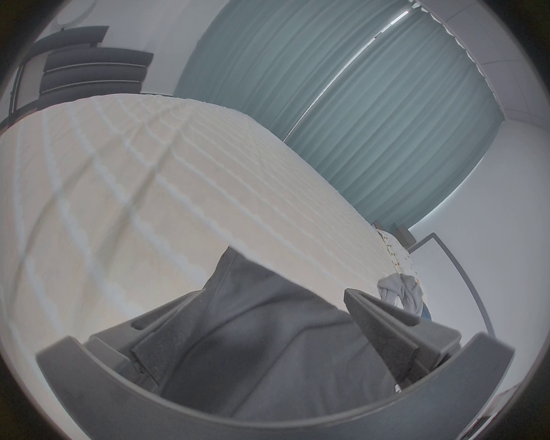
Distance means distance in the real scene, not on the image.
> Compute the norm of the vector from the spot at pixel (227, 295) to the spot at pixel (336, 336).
20.7 centimetres.
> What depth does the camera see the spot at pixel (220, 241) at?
20.9 centimetres.
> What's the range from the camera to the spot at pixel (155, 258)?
13.8 centimetres.
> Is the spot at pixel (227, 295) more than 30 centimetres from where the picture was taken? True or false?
False.
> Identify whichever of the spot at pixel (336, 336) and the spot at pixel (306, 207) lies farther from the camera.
The spot at pixel (306, 207).
